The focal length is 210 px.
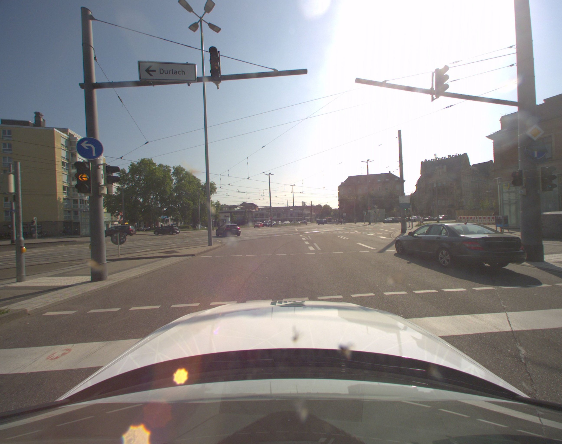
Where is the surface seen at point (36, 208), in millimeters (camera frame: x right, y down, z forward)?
(-51787, -2520, 43831)

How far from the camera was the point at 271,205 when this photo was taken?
54.5 metres

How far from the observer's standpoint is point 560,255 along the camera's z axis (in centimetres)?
763

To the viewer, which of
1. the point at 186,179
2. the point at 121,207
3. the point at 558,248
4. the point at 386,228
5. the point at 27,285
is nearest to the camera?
the point at 27,285

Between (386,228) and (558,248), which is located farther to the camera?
(386,228)

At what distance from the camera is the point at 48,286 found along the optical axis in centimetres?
542

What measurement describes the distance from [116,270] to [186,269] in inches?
91.2

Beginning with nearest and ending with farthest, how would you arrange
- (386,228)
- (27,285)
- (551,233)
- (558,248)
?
(27,285) < (558,248) < (551,233) < (386,228)

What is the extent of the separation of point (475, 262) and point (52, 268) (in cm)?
1436

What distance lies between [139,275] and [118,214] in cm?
5993

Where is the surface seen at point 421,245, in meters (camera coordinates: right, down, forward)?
(5.16, 0.92, 7.95)

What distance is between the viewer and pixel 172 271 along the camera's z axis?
660cm

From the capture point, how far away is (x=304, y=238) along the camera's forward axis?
1848cm

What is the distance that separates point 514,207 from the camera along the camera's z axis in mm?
18356

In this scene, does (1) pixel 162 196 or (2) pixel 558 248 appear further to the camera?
(1) pixel 162 196

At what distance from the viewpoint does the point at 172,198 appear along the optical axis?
5948 cm

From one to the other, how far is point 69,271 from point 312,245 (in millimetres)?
11062

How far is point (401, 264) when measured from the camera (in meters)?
7.13

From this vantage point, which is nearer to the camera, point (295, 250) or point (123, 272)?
point (123, 272)

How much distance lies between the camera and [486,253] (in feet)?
18.2

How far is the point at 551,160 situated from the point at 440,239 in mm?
28074

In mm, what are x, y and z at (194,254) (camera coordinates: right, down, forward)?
(-4170, 1543, 9692)

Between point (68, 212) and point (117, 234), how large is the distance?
28566mm
